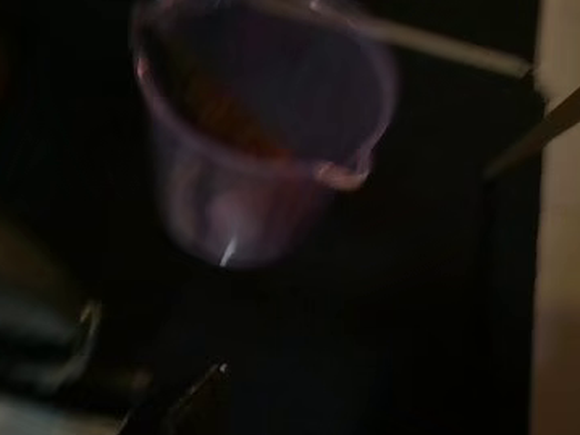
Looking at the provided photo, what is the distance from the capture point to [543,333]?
1.003 m

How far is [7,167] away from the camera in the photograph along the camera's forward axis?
41.84 inches

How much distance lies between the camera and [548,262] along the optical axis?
3.525 feet

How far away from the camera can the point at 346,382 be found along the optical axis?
3.043ft

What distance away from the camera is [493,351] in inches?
37.76

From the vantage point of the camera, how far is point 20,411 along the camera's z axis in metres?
0.865

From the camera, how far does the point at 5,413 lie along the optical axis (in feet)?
2.845

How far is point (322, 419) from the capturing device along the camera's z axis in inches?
35.42
